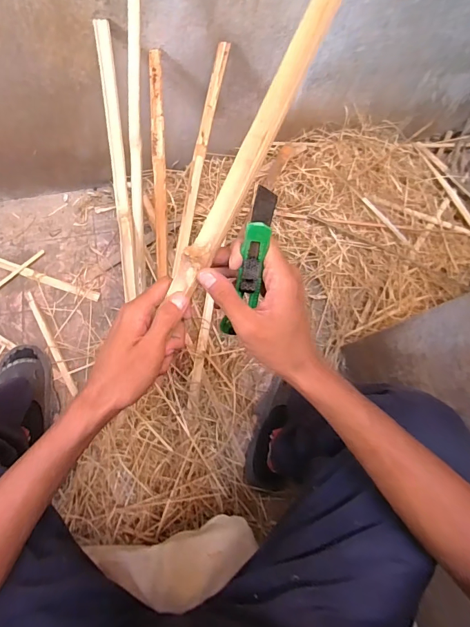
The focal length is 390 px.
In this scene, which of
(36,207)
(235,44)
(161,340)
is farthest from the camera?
(36,207)

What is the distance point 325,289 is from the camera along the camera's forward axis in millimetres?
1065

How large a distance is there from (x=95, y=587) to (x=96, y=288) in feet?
2.026

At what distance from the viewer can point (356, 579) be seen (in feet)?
1.648

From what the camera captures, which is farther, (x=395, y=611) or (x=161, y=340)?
(x=395, y=611)

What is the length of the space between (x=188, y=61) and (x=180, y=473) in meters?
0.860

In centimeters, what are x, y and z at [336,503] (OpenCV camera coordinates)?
(10.6, 20.5, 52.1)

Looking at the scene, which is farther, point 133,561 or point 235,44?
point 235,44

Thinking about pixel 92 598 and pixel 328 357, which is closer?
pixel 92 598

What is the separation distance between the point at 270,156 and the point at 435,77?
0.445 m

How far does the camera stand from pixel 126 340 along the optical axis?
14.21 inches

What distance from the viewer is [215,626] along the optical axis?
0.529 m

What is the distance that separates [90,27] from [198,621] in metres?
0.900

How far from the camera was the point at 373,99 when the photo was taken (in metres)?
0.996

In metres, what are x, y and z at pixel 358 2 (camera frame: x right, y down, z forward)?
(0.237, -0.604, 0.697)

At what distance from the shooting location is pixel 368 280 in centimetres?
105.2

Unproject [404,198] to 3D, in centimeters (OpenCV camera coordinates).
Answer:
(44.8, -33.0, 110.6)

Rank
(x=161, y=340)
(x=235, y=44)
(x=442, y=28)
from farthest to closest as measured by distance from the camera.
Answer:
(x=442, y=28) → (x=235, y=44) → (x=161, y=340)

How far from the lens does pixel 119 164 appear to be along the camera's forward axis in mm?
700

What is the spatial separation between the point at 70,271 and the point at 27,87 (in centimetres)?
46.7

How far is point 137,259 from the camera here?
32.09 inches

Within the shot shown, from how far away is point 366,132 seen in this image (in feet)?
3.487

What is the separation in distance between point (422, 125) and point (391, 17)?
43.8cm
